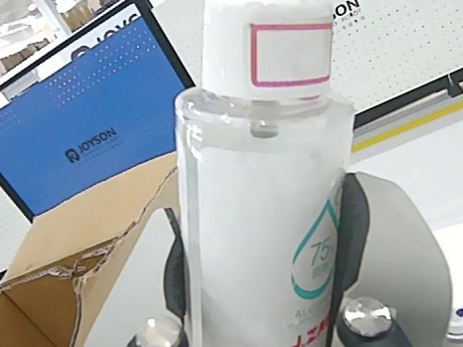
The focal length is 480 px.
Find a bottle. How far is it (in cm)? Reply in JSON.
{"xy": [263, 135], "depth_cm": 9.0}
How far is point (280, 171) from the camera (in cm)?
9.2
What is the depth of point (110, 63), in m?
2.583
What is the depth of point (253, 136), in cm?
9.0
